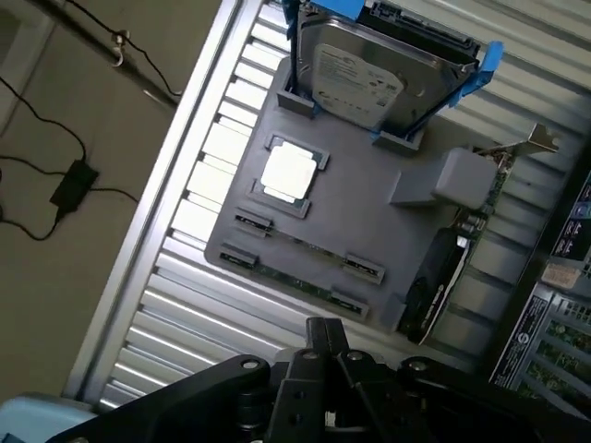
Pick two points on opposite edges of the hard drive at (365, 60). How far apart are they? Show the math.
Physical size ≈ 9.9 cm
Edge pixels: (297, 32), (450, 97)
Size in pixels = √((450 − 297)² + (97 − 32)²) = 166 px
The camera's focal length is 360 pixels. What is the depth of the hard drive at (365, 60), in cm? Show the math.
Distance = focal length × physical size ÷ size in pixels = 360 × 9.9 ÷ 166 = 21.5 cm
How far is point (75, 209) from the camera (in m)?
1.202
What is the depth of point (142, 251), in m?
0.359
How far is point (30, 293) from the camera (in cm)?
122.6
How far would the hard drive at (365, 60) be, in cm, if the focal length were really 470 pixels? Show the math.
Distance = focal length × physical size ÷ size in pixels = 470 × 9.9 ÷ 166 = 28.0 cm
